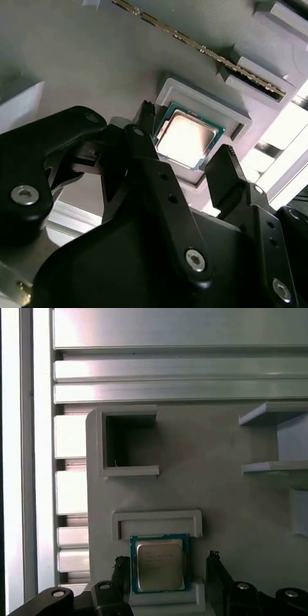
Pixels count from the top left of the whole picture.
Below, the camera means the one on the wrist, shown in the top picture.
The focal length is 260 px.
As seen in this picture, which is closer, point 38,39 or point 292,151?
point 38,39

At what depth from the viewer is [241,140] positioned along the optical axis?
0.170 meters

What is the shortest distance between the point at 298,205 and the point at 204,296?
4.380 ft

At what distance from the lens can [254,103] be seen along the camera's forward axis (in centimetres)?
15.5

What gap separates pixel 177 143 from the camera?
16.0 cm

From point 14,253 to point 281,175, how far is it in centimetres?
18.4

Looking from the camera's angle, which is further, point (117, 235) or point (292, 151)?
point (292, 151)

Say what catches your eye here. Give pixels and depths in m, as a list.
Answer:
- grey fixture (91, 58): 0.151 m
- chip (186, 137): 0.157 m

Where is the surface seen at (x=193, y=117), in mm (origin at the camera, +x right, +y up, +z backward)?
(24, 22, -151)

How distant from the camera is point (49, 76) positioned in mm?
160

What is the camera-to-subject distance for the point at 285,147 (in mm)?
178

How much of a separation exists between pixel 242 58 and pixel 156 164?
0.073m

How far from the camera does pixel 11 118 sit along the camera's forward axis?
0.147 m

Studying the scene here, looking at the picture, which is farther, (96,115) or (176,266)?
(96,115)

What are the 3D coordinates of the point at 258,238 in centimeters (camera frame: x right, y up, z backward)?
(3.4, -2.8, -8.2)

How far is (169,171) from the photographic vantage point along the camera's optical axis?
9.2 centimetres

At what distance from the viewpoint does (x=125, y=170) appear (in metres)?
0.102

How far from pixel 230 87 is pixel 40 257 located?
132 mm
